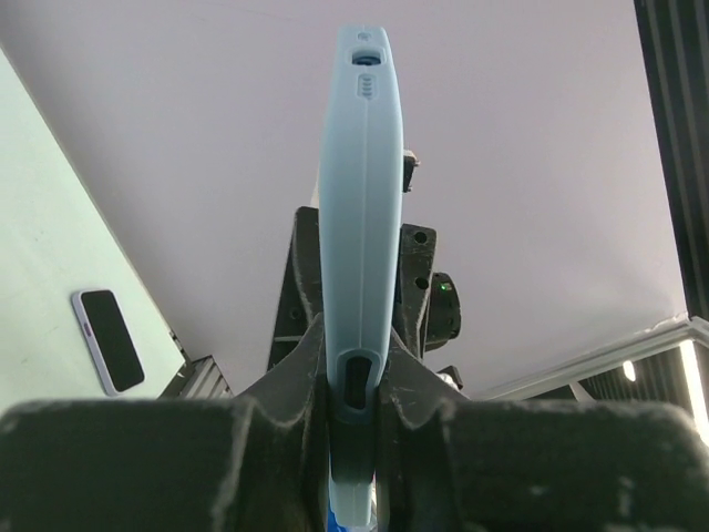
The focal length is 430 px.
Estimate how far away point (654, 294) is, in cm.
84.7
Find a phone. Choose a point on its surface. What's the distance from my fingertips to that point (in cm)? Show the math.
Where the fingertips would meet: pixel (353, 320), depth ≈ 14.9 cm
Phone: pixel (102, 321), depth ≈ 59.8 cm
Ahead = object depth - fingertip depth = 59.8 - 14.9 = 44.9 cm
Right of the fingertips ≈ -35.5 cm
Down from the fingertips ≈ 5.6 cm
Total distance = sqrt(ahead^2 + right^2 + down^2) = sqrt(44.9^2 + (-35.5)^2 + 5.6^2) = 57.5 cm
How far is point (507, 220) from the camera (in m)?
0.793
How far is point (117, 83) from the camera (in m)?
0.708
